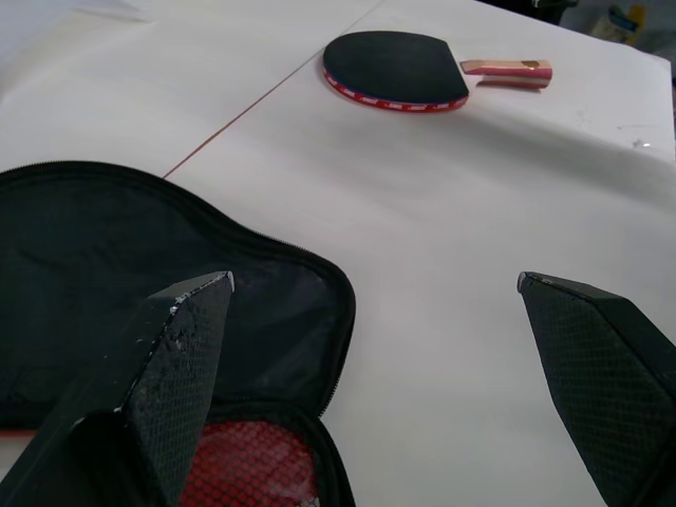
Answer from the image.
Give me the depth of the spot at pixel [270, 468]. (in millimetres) 195 millimetres
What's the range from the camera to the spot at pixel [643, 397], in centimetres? 6.1 centimetres
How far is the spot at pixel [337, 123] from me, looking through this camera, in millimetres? 380 millimetres
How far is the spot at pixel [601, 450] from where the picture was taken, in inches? 2.8 inches
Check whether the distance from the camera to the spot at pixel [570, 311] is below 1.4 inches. no
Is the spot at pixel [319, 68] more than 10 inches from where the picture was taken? yes
